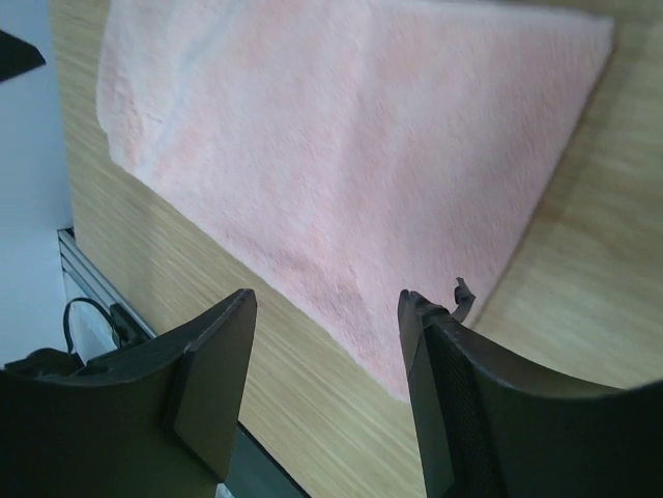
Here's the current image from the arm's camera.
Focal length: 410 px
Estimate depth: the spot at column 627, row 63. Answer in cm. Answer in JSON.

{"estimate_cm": 14.4}

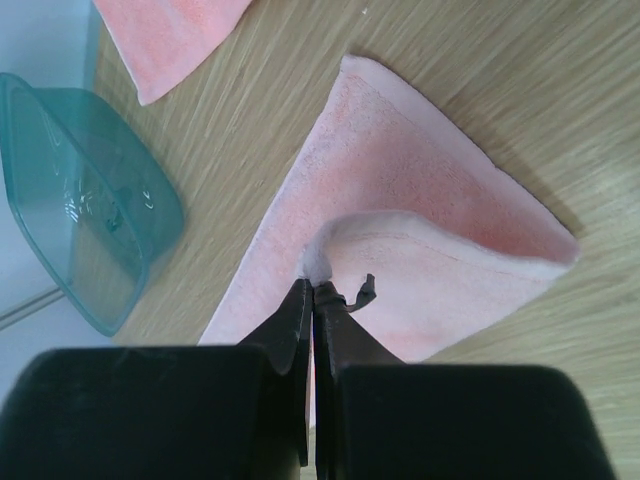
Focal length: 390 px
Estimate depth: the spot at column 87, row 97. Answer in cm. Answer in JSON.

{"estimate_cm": 39.4}

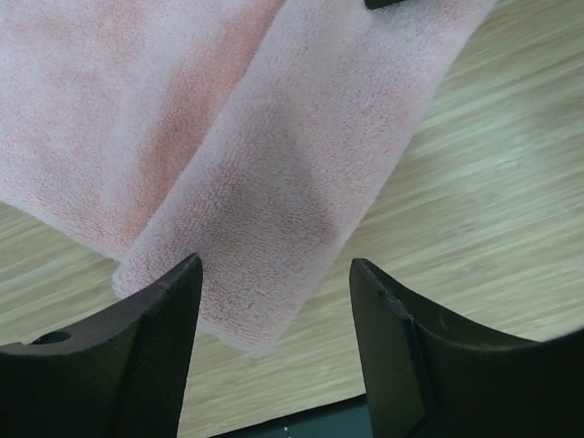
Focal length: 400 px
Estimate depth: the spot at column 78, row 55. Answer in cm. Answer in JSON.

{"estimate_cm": 17.9}

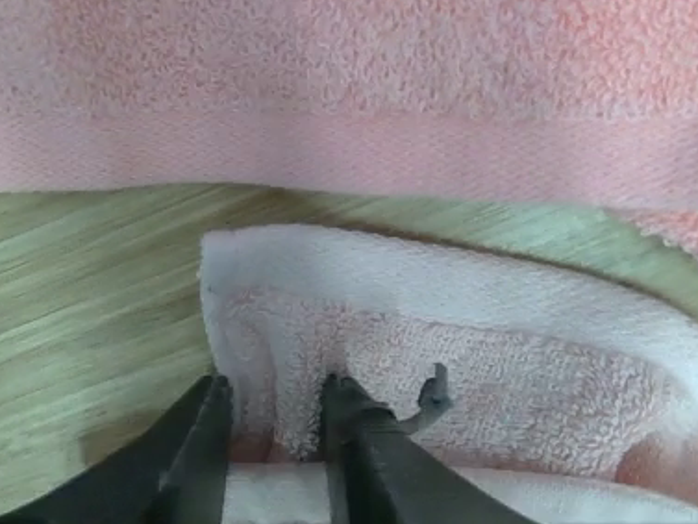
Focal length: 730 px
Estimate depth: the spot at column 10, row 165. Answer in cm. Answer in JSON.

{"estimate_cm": 12.9}

